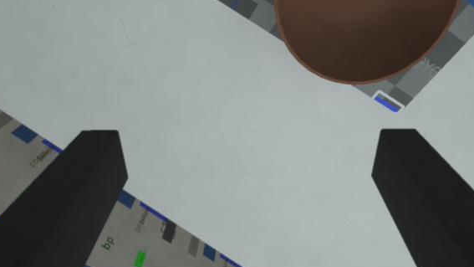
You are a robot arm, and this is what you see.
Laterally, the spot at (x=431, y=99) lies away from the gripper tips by 18.9 centimeters to the right.
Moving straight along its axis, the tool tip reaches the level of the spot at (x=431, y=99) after 23.6 centimeters.
